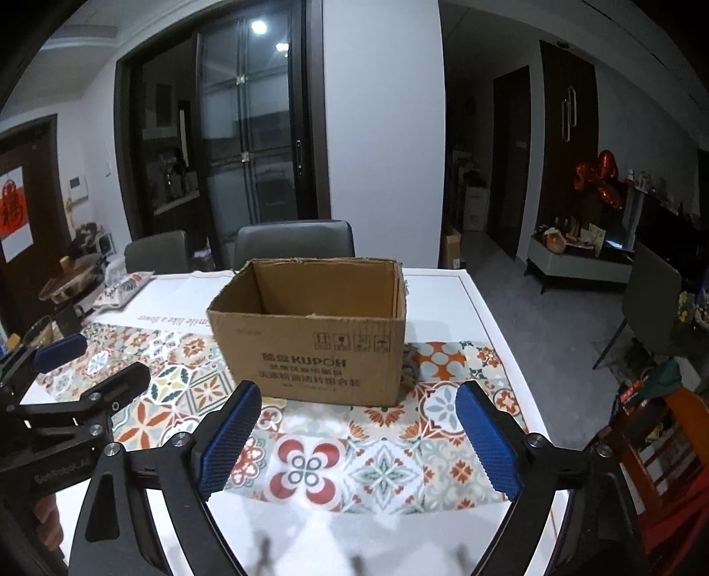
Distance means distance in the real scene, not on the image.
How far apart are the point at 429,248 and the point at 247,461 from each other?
138.9 cm

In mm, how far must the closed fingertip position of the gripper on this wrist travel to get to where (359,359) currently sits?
167

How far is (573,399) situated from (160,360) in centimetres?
169.4

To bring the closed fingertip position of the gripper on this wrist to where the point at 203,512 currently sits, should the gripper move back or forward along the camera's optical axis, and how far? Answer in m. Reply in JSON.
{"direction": "back", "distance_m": 0.085}

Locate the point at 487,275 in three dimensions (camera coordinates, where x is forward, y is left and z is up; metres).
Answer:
(2.222, -1.140, 0.262)

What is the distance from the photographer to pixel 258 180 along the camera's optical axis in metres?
1.394

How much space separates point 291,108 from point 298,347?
1.407m

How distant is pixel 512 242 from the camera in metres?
2.549

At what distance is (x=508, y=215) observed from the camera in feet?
8.490

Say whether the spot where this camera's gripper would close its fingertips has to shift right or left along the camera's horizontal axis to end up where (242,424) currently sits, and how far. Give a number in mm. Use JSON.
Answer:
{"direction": "left", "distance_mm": 45}

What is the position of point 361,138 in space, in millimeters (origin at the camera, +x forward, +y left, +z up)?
(1157, -15, 818)

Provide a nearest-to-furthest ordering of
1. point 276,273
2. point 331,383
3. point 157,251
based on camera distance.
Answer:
1. point 331,383
2. point 276,273
3. point 157,251

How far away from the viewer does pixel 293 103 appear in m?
1.125

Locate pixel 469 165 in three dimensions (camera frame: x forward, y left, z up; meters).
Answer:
(3.155, -1.502, 1.905)

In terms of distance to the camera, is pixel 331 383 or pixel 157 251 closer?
pixel 331 383

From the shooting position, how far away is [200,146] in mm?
1260

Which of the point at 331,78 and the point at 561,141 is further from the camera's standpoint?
the point at 561,141

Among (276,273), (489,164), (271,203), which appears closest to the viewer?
(276,273)

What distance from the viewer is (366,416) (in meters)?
0.338

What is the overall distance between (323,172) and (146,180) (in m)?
1.488

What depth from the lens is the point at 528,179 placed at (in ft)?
6.638

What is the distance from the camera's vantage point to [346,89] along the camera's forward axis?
3.341 ft

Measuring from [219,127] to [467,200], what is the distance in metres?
2.928

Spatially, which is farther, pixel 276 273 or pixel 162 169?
pixel 162 169

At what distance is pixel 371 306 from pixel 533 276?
2.433 meters

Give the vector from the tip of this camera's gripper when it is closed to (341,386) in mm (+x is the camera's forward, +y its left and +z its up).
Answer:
(197, 22, -63)

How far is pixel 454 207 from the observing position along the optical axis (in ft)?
10.841
